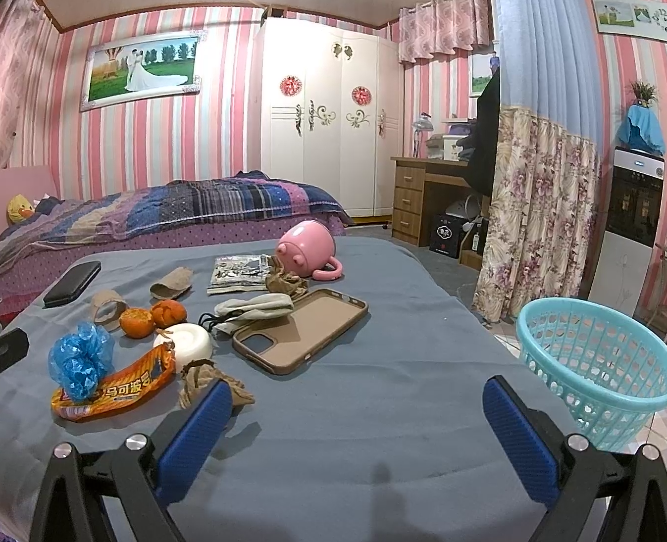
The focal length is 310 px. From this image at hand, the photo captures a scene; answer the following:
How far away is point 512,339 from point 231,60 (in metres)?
3.452

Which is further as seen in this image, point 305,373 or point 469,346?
point 469,346

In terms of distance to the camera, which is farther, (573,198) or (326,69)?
(326,69)

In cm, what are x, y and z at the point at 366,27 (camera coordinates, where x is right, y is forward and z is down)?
(34.7, 296.3, -311.7)

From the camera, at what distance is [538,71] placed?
83.4cm

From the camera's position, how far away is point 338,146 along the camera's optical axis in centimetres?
282.6

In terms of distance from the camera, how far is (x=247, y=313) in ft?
0.946

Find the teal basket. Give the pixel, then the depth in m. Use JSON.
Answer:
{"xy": [597, 365], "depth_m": 0.328}

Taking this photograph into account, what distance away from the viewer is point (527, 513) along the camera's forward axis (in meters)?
0.110

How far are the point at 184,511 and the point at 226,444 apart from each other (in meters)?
0.060

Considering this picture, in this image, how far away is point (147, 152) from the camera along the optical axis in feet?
8.238

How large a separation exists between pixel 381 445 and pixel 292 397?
0.260 ft

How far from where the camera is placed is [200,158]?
2.807 meters

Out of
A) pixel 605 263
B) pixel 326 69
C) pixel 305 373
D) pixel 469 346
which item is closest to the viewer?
pixel 305 373

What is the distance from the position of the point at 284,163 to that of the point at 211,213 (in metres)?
1.615

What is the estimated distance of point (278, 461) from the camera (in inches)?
6.49

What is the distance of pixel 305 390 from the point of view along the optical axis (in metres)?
0.231

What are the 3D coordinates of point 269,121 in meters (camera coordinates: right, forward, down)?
(-0.588, 2.452, -1.337)
